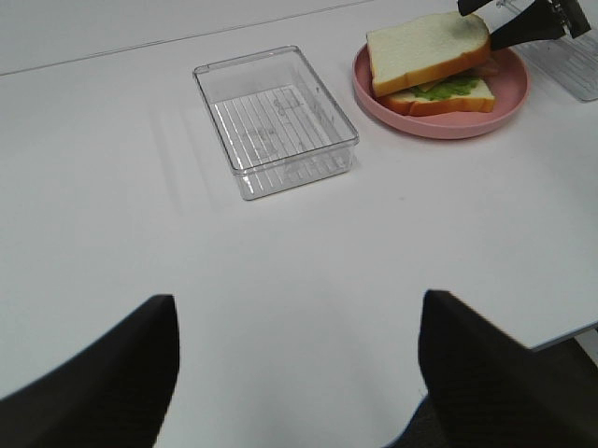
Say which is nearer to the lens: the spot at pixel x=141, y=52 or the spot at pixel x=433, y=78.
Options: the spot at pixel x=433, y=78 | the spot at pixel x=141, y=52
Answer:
the spot at pixel x=433, y=78
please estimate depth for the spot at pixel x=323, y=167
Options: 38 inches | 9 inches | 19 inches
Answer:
19 inches
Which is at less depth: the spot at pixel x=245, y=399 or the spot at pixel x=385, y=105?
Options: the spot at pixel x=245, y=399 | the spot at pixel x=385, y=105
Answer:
the spot at pixel x=245, y=399
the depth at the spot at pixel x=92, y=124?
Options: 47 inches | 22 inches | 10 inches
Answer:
22 inches
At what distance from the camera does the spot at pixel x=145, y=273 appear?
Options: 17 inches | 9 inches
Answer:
17 inches
